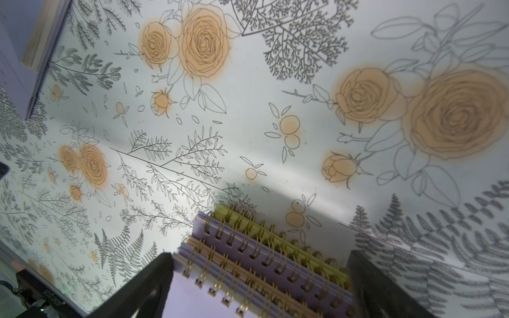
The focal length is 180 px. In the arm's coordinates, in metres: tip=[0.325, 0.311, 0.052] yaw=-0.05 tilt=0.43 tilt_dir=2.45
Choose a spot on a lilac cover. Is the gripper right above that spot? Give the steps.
Lilac cover: pixel (266, 270)
Spot straight below the gripper: (273, 228)
Offset right in the image ≈ 0.002 m
Offset up in the image ≈ -0.014 m
Image right, in the arm's axes = (cos(yaw), sin(yaw)) = (cos(-0.05), sin(-0.05)) = (0.999, -0.050)
Image up, in the arm's axes = (-sin(yaw), cos(yaw)) = (0.050, 0.999)
Move = offset right · image right + offset up · image up = 0.002 · (0.999, -0.050) + (-0.014) · (0.050, 0.999) = (0.001, -0.014) m
Target = tip + move = (0.325, 0.311) + (0.001, -0.014) = (0.326, 0.297) m
Length of the move = √(0.001² + (-0.014)²) = 0.014 m
Lined up (within 0.02 m)? 0.014 < 0.02, so yes
